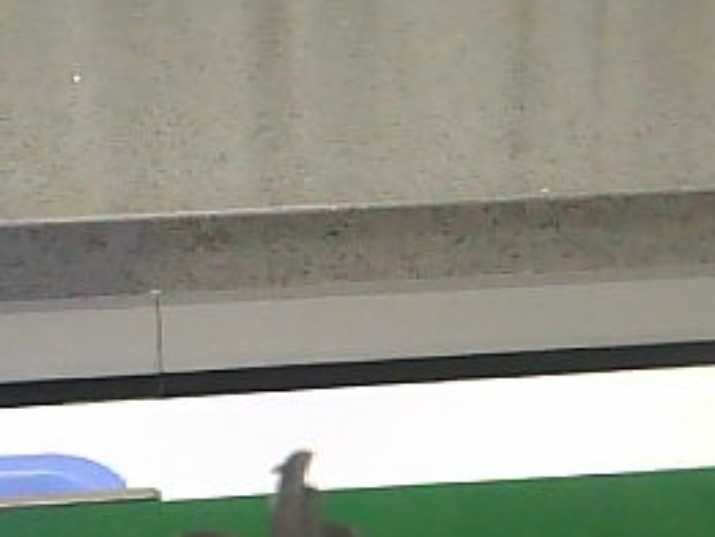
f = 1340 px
What is the true 3D distance from the surface at [615, 343] to the surface at [64, 242]?
(A) 81.1 centimetres
(B) 142.5 centimetres
(C) 46.1 centimetres
(D) 26.3 centimetres
Answer:
D
How far off is the surface at [64, 242] from whoever took this picture?
(A) 31.5 centimetres
(B) 108.7 centimetres
(C) 16.9 centimetres
(D) 58.5 centimetres
Answer:
D
How far is the surface at [552, 239] from the surface at [535, 239], in cm?
Answer:
0.7 centimetres
Depth reading at the surface at [154, 160]?
(A) 64.5 centimetres
(B) 92.4 centimetres
(C) 45.1 centimetres
(D) 132.2 centimetres
Answer:
A
